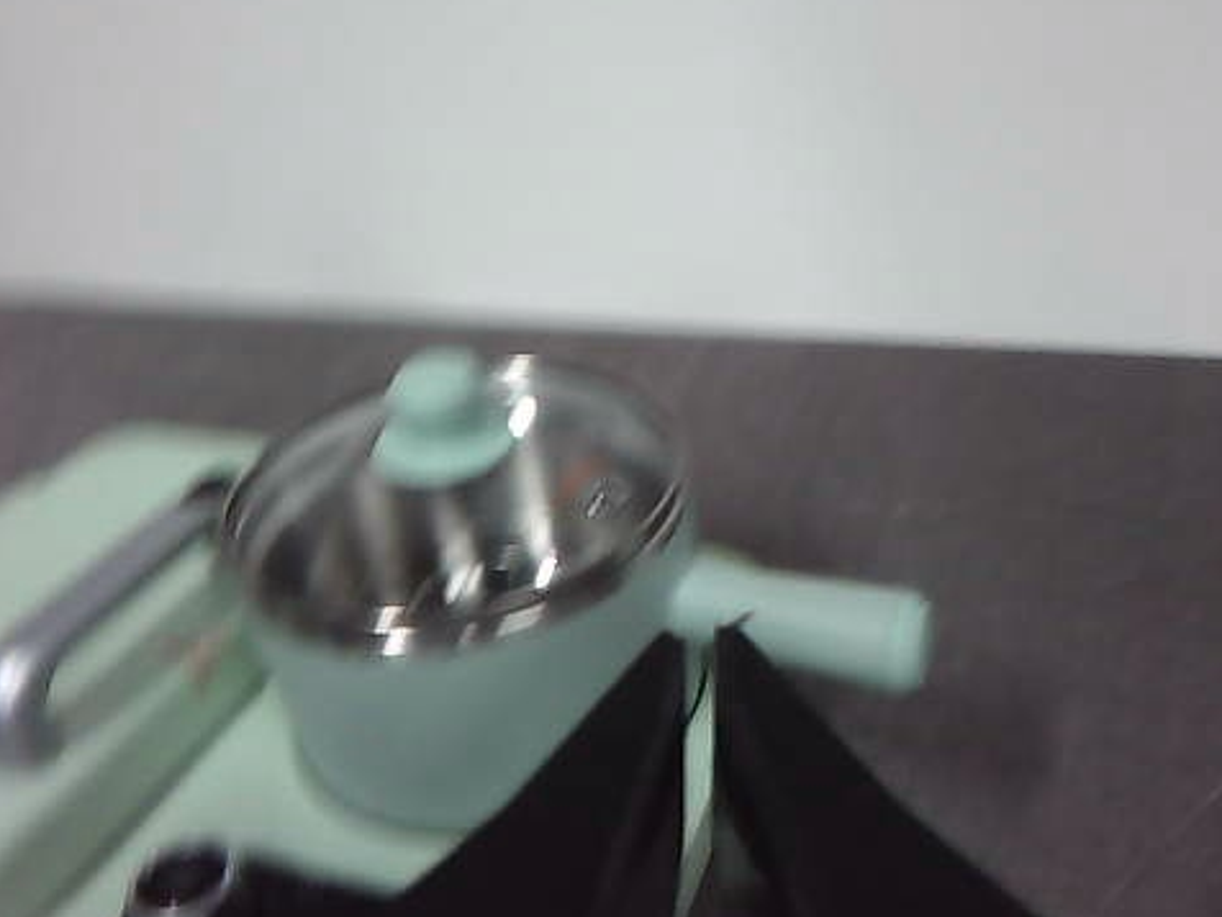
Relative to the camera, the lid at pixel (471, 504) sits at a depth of 40.8 centimetres.
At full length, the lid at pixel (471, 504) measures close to 14.4 centimetres.
